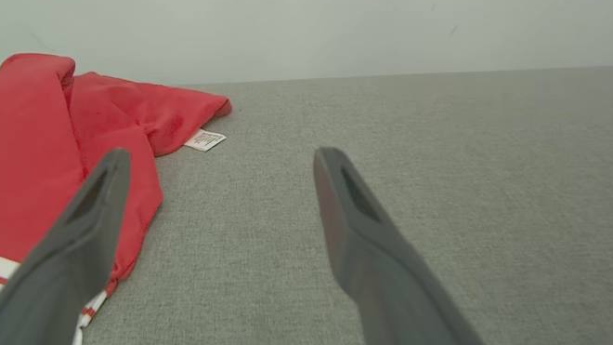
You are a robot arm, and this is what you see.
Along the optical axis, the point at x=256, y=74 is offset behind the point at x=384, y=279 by 22.5 inches.
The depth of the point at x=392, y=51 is 26.3 inches.
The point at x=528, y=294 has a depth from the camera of 10.2 inches.
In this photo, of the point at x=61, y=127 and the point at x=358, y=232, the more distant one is the point at x=61, y=127.
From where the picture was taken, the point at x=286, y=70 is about 25.8 inches away.
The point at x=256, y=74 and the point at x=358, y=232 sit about 23.3 inches from each other.
